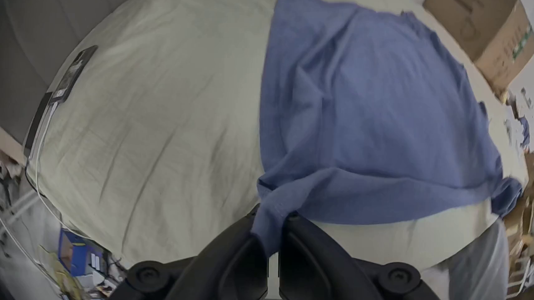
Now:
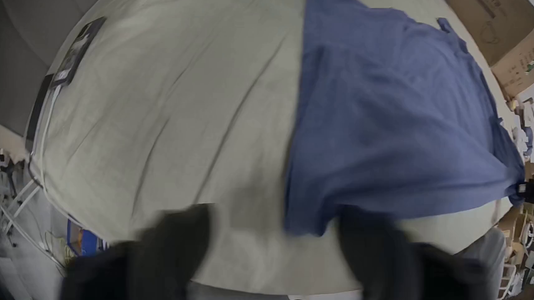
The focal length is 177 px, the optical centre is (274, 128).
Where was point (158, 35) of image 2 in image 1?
[135, 61]
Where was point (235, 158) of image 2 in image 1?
[176, 156]
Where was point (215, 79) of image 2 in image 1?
[170, 95]
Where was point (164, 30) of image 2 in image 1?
[140, 57]
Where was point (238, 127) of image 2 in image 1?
[181, 132]
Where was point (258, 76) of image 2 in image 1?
[203, 90]
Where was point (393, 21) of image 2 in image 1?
[350, 29]
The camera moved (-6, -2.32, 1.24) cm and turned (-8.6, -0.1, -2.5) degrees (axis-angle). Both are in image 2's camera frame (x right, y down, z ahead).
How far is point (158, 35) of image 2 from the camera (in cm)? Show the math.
Same point in image 1: (135, 61)
Lens distortion: too large to triangulate
Depth by eye ~ 17.2 cm
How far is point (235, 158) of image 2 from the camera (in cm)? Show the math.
Same point in image 1: (176, 156)
Lens distortion: too large to triangulate
Depth by eye ~ 13.5 cm
